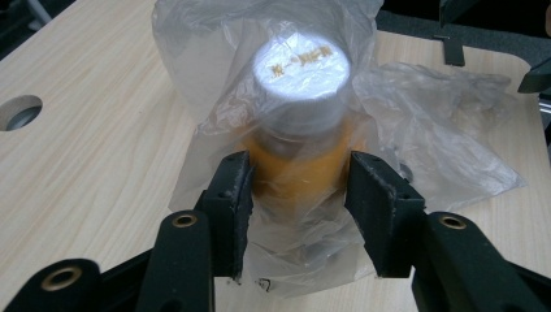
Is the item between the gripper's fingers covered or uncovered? It is covered by clear plastic.
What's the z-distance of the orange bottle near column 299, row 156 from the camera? 81 mm.
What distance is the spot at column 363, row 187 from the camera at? 88 mm.
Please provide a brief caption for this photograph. A black two-fingered gripper is positioned around an orange container with a silvery top inside a clear plastic bag.
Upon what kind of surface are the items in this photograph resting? A light wood-grain tabletop
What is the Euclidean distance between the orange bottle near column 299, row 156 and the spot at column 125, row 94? 291 mm.
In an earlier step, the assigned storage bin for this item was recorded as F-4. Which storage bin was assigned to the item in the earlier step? Bin F-4
